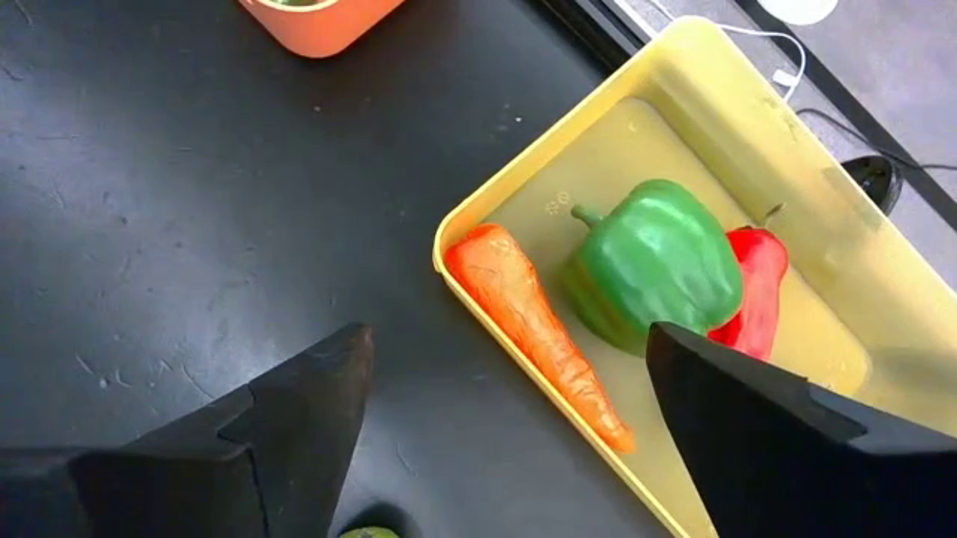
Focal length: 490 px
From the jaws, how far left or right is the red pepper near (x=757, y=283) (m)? Around 0.140 m right.
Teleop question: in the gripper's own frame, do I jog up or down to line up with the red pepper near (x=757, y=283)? In the gripper's frame, the vertical direction toward the red pepper near (x=757, y=283) is down.
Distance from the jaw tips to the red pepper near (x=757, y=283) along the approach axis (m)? Close to 0.143 m.
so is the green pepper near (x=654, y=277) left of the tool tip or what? No
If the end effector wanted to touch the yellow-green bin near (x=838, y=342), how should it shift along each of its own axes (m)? Measured from the fingertips in the tool frame, the yellow-green bin near (x=838, y=342) lies 0.214 m right, 0.094 m down and 0.167 m forward.
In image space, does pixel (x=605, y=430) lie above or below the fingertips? Pixel (x=605, y=430) appears below the fingertips in the photo.
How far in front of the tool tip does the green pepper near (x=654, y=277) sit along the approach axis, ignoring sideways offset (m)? About 0.104 m.
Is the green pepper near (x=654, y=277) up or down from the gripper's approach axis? In the tool frame, the vertical direction toward the green pepper near (x=654, y=277) is down.
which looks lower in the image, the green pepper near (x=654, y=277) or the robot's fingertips In the image, the robot's fingertips appear lower than the green pepper near (x=654, y=277).
